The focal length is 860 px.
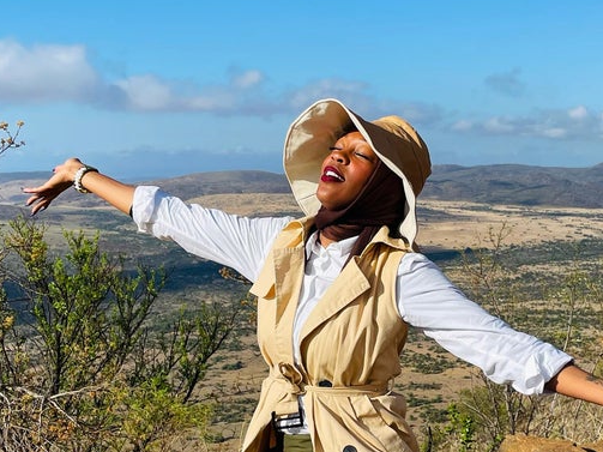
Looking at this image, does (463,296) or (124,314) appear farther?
(124,314)

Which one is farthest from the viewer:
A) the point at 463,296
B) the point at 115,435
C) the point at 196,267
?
the point at 196,267

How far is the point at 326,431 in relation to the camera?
2.35 m

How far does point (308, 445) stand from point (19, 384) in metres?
8.84

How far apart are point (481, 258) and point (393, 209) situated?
28.9ft

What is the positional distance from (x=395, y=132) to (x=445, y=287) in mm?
564

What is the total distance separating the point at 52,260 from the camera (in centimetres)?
1246

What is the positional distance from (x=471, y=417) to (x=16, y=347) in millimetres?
6188

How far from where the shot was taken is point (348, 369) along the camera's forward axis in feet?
7.83

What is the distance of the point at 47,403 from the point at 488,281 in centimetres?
547

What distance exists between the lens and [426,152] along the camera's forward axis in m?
2.68

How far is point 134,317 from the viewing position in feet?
43.3

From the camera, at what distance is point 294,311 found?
8.52 ft

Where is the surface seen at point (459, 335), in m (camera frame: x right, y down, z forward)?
(0.42, 0.29, 2.23)

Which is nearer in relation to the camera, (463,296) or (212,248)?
(463,296)

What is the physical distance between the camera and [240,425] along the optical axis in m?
20.4

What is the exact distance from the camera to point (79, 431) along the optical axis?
9306 mm

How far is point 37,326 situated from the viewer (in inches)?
479

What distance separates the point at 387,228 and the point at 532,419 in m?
8.80

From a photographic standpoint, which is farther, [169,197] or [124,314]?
[124,314]

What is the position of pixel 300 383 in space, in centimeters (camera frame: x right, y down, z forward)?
(0, 46, 252)

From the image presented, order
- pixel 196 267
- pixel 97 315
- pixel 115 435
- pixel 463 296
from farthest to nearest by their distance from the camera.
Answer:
pixel 196 267 → pixel 97 315 → pixel 115 435 → pixel 463 296

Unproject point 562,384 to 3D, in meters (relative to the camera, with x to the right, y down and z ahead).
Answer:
(0.65, 0.40, 2.06)
